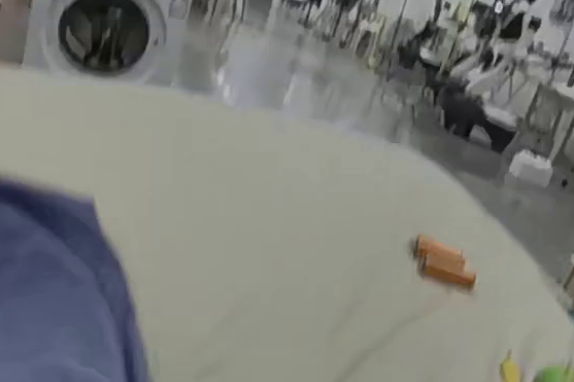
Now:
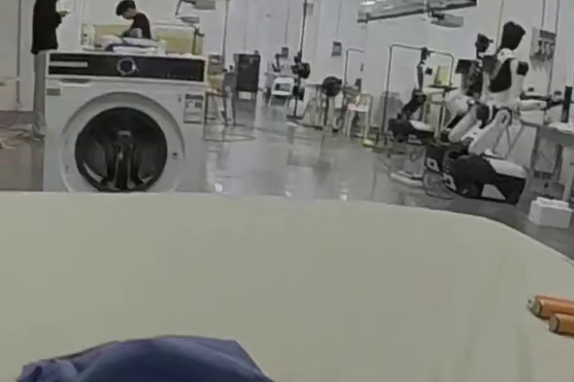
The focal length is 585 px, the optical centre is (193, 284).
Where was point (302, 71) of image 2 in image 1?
out of view
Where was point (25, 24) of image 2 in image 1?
out of view
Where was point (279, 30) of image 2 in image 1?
out of view
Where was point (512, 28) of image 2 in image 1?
out of view
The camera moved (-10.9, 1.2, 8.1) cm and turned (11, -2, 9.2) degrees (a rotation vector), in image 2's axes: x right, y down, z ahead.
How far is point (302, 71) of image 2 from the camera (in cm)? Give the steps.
In image 1: out of view, so can't triangulate
Depth ≈ 759.8 cm
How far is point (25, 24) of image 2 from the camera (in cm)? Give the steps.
In image 1: out of view, so can't triangulate
Depth ≈ 633.4 cm
